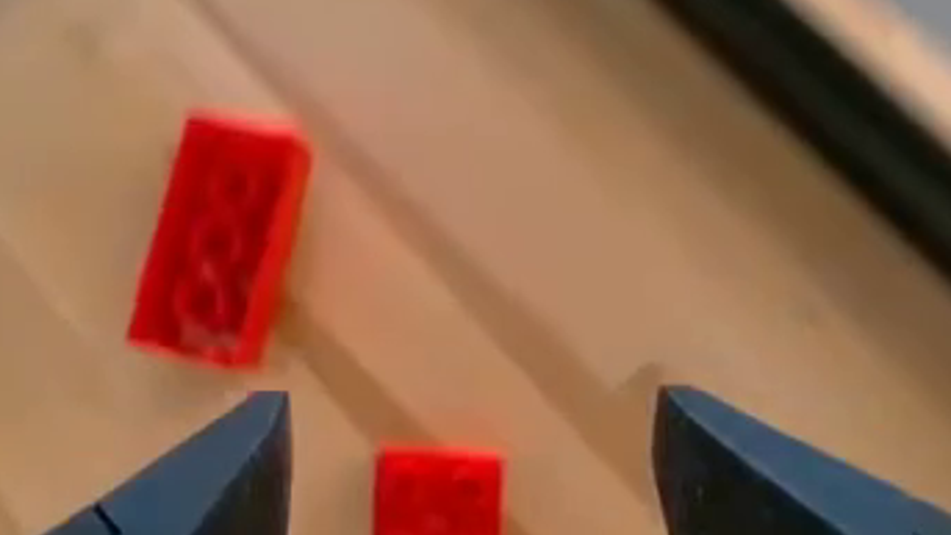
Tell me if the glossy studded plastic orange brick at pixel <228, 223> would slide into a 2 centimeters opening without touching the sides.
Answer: Nope
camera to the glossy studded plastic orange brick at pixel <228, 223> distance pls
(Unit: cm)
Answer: 23.7
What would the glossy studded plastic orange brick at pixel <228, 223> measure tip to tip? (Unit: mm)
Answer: 64
